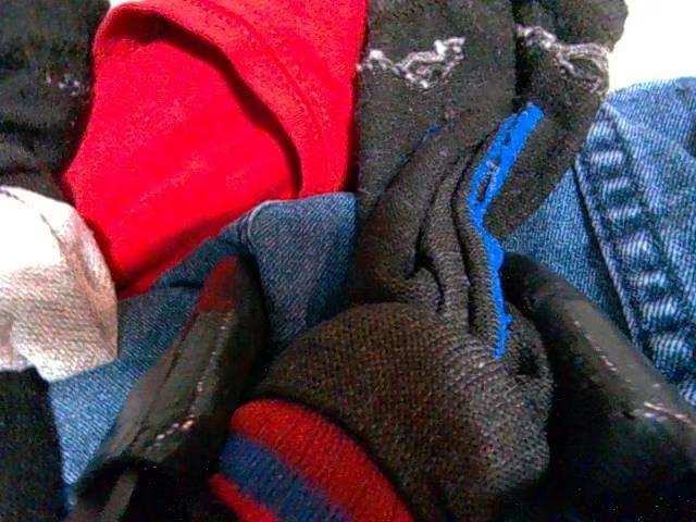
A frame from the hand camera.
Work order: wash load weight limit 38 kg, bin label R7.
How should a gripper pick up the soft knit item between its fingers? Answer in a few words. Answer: Pinch it gently, avoid snagging
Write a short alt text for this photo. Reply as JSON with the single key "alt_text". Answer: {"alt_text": "Close-up of a gripper's dark fingers over a pile of clothing, with dark knit items, blue denim and red fabric"}
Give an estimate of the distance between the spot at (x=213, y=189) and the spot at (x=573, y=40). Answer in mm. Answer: 96 millimeters
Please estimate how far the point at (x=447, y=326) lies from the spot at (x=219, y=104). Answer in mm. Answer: 86 millimeters
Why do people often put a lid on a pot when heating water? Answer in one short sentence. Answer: A lid traps heat, so the water boils sooner.
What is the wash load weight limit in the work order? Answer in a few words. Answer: 38 kg
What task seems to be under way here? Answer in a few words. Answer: Picking up or sorting laundry
